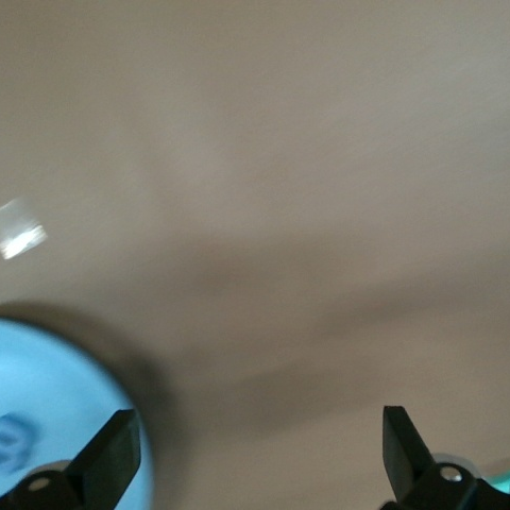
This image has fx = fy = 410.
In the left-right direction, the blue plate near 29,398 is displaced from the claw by 15.6 centimetres to the left.
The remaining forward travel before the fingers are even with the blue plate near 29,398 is 9.4 centimetres.
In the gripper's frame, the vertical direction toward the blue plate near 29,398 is down.
